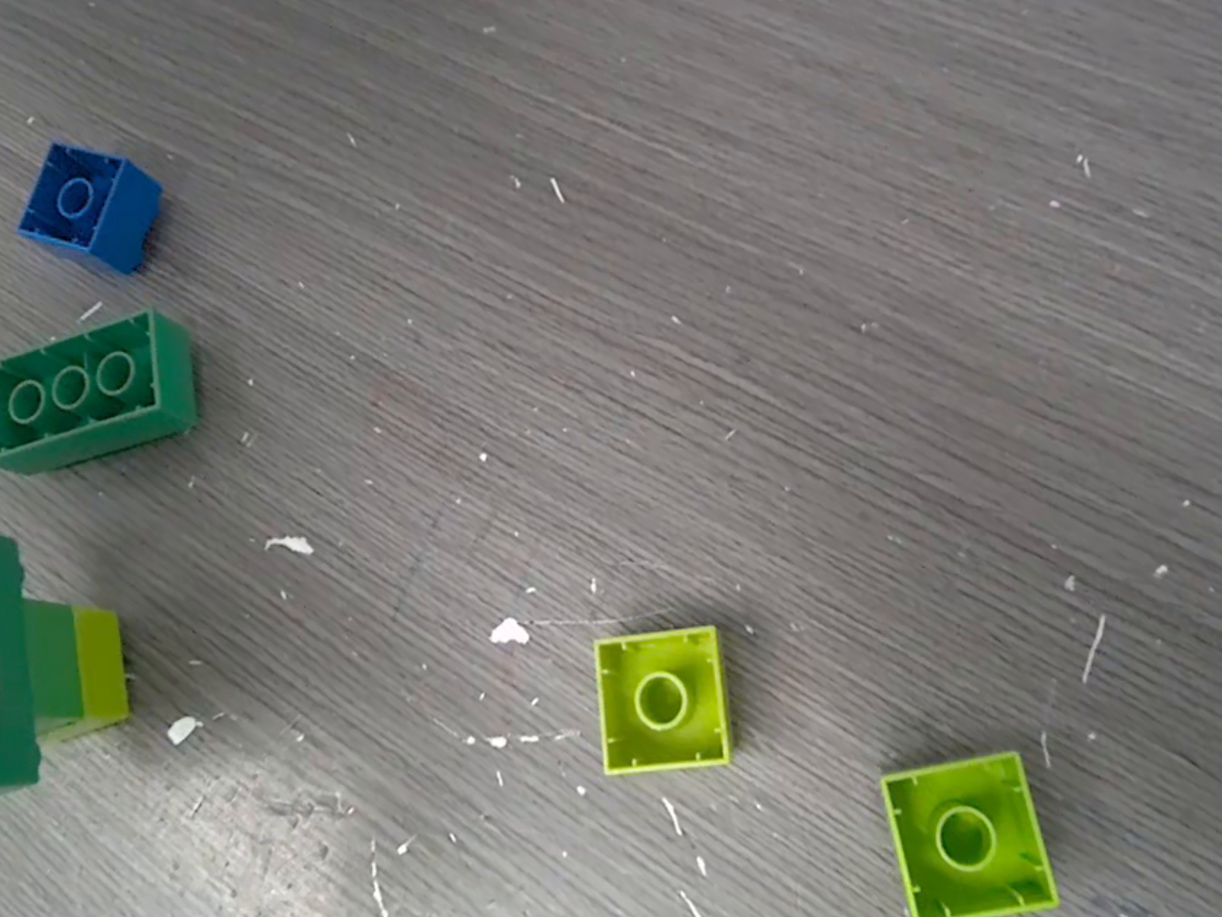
Making a two-panel strip of the blue square brick at <90, 203> and the lime square brick at <663, 701> arranged as they are in the photo, which panel goes on the right, the blue square brick at <90, 203> or the lime square brick at <663, 701>? the lime square brick
From the camera's view, a person staring at the lime square brick at <663, 701> hears 'look at the blue square brick at <90, 203>'. Which way do they turn, left or right? left
